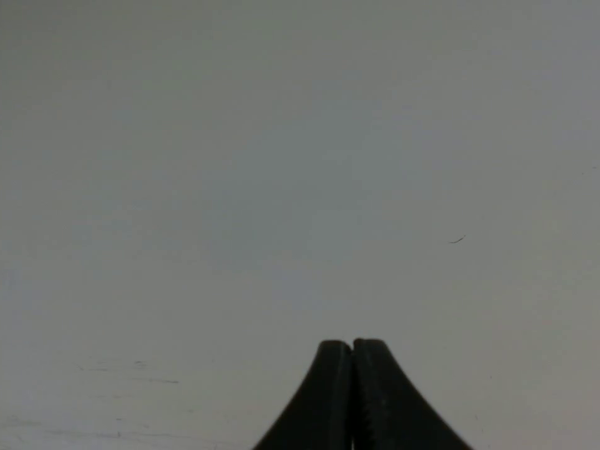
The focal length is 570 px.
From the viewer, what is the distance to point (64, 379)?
0.416 meters

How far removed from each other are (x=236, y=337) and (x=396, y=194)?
0.144 metres

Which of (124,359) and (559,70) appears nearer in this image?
(559,70)

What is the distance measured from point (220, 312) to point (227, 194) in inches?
3.14

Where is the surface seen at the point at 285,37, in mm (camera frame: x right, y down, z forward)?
(-9, -119, 364)

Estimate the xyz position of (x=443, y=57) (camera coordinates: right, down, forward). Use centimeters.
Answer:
(8.7, -10.1, 34.1)

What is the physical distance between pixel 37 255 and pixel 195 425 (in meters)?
0.165

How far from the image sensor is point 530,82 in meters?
0.330

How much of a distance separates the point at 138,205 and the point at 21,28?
5.86 inches

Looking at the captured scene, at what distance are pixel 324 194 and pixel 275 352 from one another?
0.111m

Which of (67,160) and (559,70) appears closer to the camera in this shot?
(559,70)

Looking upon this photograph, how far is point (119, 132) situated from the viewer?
1.296 feet

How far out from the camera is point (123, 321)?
403 mm

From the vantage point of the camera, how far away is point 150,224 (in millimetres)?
394

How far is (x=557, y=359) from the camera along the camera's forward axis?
0.335 meters

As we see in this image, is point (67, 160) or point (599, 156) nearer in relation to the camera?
point (599, 156)

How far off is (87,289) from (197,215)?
9.8 centimetres

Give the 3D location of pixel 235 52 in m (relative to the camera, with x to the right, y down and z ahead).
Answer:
(-0.041, -0.112, 0.373)

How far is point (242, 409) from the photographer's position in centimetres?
38.4

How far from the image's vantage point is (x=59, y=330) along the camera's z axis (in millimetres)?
415

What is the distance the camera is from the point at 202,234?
1.264 feet
